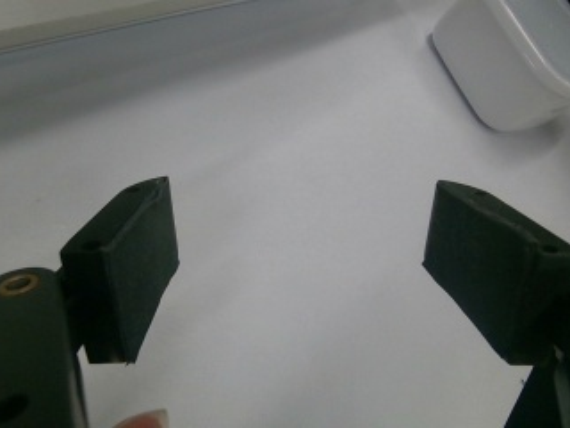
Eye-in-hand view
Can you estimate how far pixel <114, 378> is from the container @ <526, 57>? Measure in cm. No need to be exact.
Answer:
approximately 32 centimetres
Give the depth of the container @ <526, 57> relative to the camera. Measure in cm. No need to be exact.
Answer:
approximately 28 centimetres
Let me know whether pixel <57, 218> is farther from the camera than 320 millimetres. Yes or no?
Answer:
no
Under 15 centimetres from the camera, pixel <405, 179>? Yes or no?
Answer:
no
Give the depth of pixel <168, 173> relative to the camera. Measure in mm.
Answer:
approximately 186 millimetres
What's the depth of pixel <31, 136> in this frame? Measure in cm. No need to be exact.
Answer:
approximately 16 centimetres
